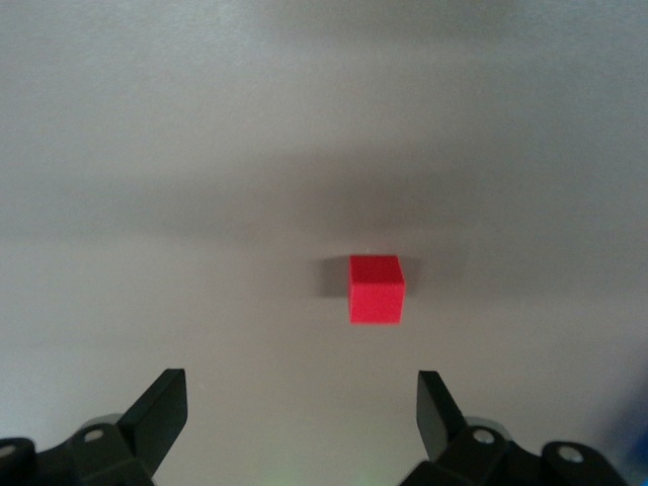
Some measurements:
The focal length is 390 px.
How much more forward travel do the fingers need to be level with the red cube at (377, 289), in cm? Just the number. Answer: 9.8
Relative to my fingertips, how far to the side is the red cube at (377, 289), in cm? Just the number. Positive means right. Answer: +4.3
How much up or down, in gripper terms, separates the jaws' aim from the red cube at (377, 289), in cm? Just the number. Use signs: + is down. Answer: -2.6
